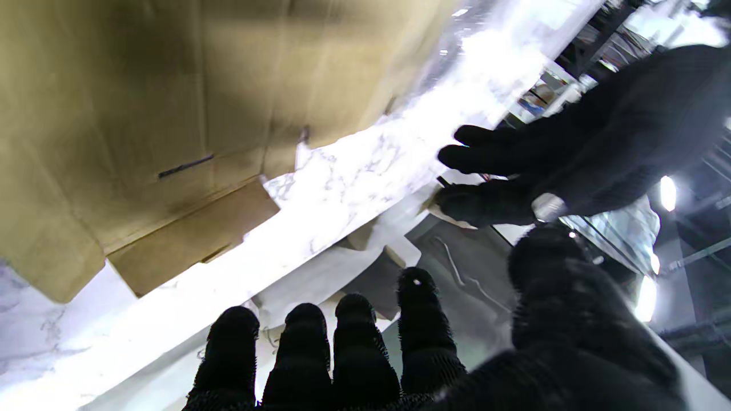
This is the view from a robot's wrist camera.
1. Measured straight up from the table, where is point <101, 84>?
0.0 centimetres
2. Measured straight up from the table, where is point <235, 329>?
9.2 centimetres
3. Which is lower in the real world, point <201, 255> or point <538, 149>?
Point <201, 255>
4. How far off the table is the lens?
11.6 centimetres
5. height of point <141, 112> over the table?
0.0 centimetres
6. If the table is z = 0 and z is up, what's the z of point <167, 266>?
2.7 centimetres
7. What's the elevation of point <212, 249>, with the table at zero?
3.1 centimetres
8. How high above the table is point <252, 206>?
1.8 centimetres
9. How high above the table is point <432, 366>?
14.2 centimetres
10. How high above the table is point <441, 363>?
14.3 centimetres
